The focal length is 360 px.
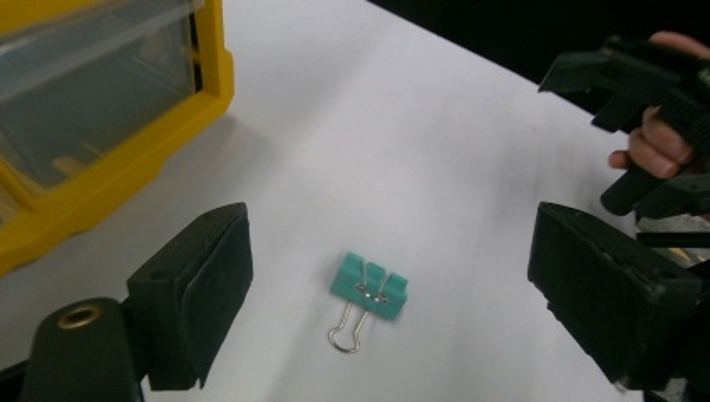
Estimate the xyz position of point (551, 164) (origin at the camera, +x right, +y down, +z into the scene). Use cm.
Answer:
(18.0, -3.3, 33.2)

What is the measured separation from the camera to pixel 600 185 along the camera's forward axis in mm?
332

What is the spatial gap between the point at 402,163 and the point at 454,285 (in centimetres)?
10.3

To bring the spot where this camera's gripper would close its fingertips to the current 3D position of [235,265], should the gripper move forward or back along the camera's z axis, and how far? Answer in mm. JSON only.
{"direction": "back", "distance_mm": 30}

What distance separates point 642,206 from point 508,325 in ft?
0.343

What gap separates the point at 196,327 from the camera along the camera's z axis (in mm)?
68

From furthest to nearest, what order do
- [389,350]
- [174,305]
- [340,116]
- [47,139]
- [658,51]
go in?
[340,116] → [658,51] → [389,350] → [47,139] → [174,305]

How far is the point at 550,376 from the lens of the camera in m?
0.218

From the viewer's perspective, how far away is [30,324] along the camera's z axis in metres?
0.169

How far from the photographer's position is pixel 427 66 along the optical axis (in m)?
0.377

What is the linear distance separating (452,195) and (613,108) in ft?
0.400

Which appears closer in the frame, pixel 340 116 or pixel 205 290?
pixel 205 290

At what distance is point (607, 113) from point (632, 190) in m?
0.062

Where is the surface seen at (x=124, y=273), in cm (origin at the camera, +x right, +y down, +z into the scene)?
(-12.2, 3.9, 19.1)

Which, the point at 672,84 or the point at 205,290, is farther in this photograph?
the point at 672,84

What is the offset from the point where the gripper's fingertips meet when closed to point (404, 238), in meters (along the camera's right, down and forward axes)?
(0.024, 0.018, 0.135)

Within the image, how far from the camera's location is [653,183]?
9.85 inches

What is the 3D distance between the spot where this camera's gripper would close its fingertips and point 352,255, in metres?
0.113

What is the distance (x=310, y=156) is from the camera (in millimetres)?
270

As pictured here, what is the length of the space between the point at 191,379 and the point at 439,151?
27.1cm

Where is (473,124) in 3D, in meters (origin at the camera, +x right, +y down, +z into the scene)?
(0.110, -0.071, 0.338)

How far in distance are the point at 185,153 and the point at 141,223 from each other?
5.8cm

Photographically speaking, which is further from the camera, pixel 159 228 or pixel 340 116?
pixel 340 116

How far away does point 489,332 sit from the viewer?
8.83 inches

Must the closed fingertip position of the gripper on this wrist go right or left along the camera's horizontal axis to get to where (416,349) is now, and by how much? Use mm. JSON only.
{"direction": "right", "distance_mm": 25}

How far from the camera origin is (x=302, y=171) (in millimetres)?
260

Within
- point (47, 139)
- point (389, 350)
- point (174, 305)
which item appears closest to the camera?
point (174, 305)
